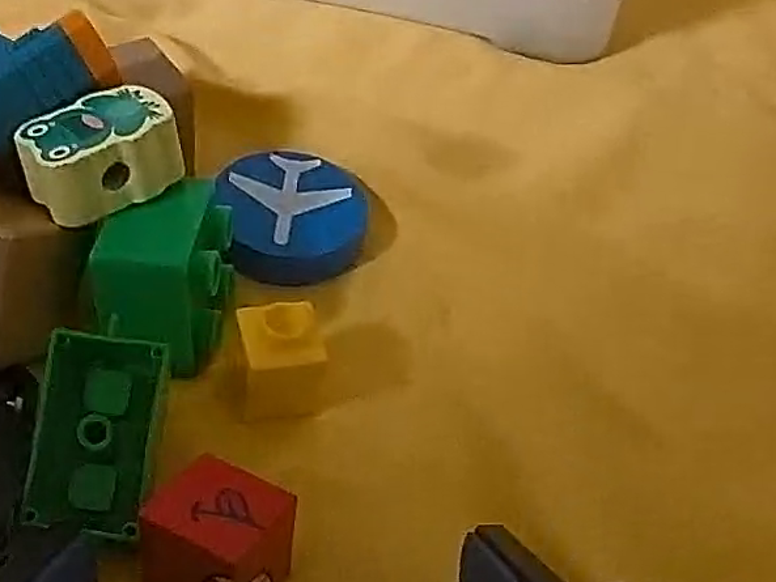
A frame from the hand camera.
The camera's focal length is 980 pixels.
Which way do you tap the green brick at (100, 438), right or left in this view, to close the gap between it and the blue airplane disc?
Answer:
right
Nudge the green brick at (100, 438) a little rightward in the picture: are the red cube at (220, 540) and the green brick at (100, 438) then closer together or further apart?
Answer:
closer together
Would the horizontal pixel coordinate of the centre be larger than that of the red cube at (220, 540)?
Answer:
yes
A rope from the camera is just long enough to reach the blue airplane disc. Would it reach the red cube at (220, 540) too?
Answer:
yes
